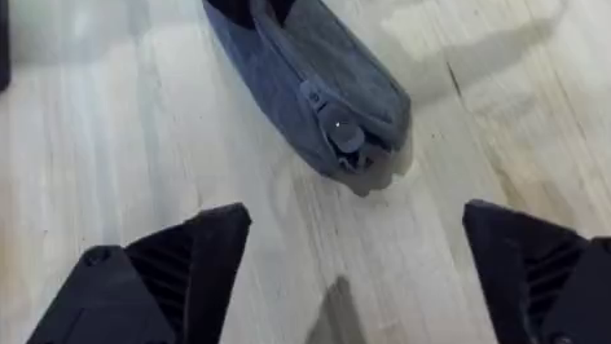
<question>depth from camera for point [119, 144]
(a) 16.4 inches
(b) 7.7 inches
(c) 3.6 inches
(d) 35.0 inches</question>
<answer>a</answer>
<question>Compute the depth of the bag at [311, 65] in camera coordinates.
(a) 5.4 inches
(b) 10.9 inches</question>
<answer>b</answer>
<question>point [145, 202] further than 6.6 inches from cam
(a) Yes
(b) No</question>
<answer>a</answer>
